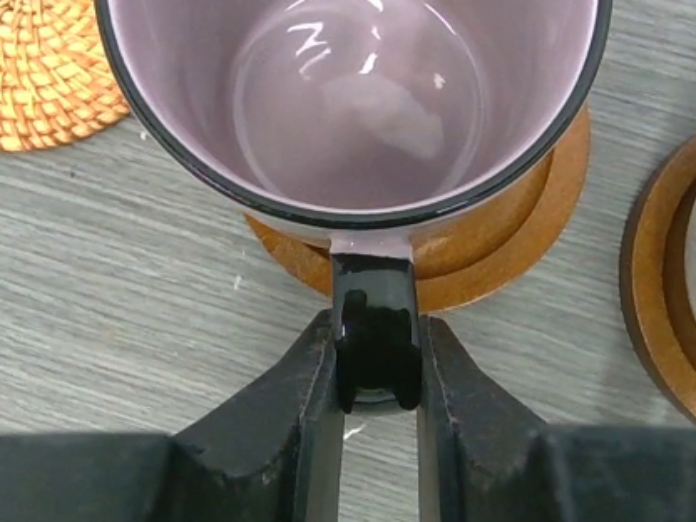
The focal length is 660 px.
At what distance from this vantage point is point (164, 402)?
20.2 cm

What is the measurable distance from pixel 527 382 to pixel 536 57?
10.1cm

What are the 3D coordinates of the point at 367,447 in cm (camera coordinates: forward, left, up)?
(19.7, -0.6, -5.6)

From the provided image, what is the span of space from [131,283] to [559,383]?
0.440ft

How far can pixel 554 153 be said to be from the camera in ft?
0.622

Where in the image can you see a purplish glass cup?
(352, 34)

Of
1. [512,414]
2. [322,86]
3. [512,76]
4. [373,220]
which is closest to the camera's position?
[512,414]

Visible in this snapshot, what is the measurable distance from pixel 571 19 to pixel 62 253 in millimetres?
163

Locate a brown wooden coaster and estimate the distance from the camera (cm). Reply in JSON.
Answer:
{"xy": [519, 226], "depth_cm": 18.9}

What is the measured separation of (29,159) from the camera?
21.2 centimetres

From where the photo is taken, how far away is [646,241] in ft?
0.612

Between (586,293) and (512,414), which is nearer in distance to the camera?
(512,414)

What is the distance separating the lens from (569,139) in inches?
7.50

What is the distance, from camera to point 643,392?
193 millimetres

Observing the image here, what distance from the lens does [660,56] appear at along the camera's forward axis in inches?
7.93

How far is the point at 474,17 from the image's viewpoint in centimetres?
15.6

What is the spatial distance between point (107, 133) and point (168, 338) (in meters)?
0.068

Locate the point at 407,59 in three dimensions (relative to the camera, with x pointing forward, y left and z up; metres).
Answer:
(0.169, -0.016, 0.052)

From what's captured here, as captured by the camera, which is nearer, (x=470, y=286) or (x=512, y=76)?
(x=512, y=76)
